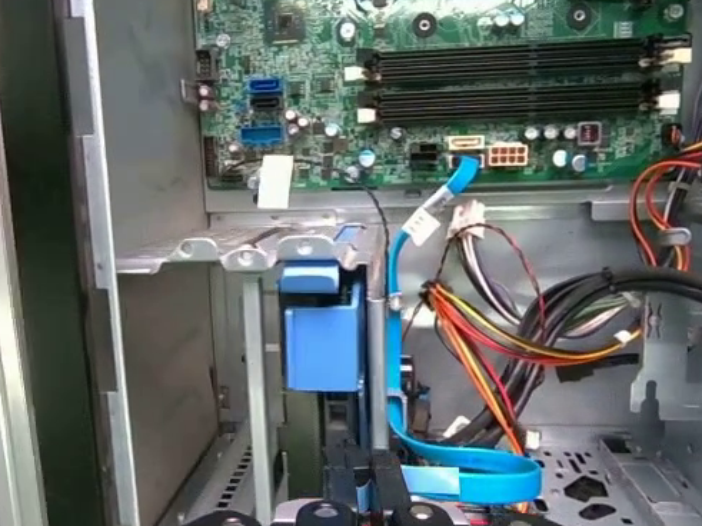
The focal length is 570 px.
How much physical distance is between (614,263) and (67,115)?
275 millimetres

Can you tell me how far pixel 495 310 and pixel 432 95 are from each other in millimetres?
114

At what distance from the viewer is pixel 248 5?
290 mm

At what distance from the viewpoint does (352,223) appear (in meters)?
0.300

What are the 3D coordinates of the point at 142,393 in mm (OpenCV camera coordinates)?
(-86, 54, 230)

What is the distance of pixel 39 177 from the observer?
152 mm

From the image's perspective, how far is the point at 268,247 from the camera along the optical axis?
0.177m

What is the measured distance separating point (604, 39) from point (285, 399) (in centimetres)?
23.3

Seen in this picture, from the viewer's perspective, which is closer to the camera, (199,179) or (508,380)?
(508,380)

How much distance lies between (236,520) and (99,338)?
8.1 cm

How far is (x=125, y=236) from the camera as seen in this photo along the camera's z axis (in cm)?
22.6

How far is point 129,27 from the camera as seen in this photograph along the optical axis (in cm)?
22.8

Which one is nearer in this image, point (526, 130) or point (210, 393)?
point (526, 130)

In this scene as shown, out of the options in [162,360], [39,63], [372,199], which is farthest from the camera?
[372,199]

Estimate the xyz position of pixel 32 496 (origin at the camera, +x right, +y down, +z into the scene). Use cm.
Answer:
(-21.6, 15.8, 37.0)

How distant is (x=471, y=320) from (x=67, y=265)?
169mm

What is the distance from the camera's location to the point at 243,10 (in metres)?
0.290

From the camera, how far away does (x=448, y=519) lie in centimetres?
11.0

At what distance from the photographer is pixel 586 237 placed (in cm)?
30.9

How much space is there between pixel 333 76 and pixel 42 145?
17.3 cm

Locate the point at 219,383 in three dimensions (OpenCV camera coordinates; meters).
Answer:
(-0.080, 0.073, 0.338)

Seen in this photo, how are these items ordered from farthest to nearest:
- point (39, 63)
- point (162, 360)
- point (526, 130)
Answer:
point (526, 130)
point (162, 360)
point (39, 63)

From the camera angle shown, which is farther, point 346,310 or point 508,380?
point 508,380
